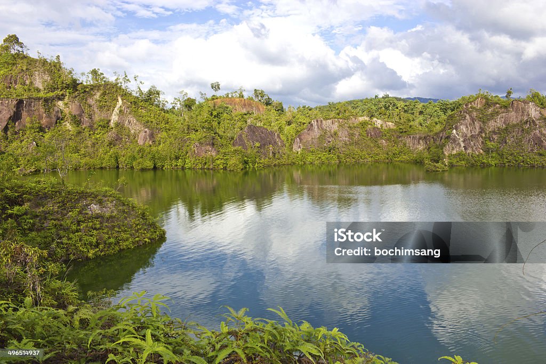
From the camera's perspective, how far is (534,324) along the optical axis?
1299cm

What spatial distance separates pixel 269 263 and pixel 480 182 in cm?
4316

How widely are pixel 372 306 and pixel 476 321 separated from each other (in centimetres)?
362

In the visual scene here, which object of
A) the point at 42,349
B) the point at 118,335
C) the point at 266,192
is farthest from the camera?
the point at 266,192

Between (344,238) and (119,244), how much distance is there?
45.4 ft

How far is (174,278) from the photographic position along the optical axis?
693 inches

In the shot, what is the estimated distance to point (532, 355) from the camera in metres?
11.3

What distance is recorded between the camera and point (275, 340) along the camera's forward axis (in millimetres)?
5664

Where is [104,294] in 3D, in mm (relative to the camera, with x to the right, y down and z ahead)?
(-7209, 4821, 15844)

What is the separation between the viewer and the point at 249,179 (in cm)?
5784

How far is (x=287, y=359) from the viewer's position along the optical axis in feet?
18.0

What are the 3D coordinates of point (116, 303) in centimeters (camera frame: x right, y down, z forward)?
(-627, 487, 1482)

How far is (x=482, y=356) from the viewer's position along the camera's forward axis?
11281 mm

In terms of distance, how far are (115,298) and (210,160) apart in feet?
214

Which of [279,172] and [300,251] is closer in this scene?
[300,251]

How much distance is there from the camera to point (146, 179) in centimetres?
5831

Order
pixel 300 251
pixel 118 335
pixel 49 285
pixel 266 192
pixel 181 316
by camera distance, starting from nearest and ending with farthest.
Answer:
pixel 118 335
pixel 49 285
pixel 181 316
pixel 300 251
pixel 266 192

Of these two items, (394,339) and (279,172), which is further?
(279,172)

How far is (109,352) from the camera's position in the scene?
5.35 m

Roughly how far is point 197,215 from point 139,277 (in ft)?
43.5

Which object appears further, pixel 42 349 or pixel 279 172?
pixel 279 172

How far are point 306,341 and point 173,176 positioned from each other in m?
59.1

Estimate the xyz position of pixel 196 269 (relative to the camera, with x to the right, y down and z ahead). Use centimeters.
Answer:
(-390, 445, 1883)
